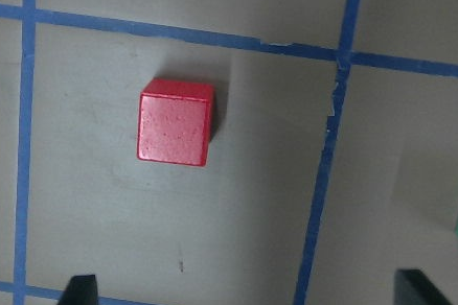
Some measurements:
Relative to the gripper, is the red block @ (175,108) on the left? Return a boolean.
True

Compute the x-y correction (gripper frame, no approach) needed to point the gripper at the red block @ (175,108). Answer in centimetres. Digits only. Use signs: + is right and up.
-3.3, 4.0

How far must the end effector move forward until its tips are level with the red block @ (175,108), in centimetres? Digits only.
16.8

